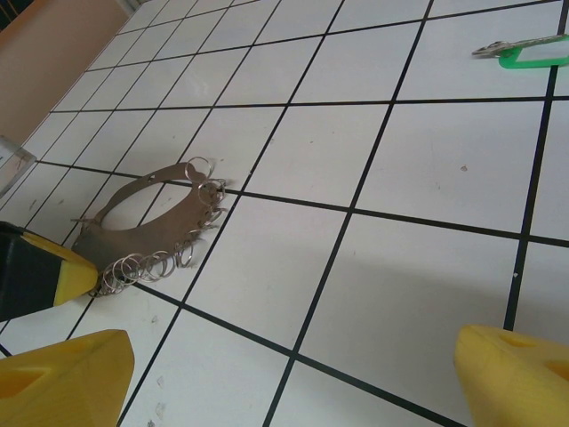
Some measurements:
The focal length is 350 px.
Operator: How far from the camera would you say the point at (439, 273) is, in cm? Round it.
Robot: 19 cm
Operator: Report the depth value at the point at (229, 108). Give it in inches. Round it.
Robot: 14 in
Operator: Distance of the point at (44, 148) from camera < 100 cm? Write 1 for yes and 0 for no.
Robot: 1
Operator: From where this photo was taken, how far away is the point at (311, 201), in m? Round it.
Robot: 0.26 m
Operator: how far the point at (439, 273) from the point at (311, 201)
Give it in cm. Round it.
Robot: 10 cm
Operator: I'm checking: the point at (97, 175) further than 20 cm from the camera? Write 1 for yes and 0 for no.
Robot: 1
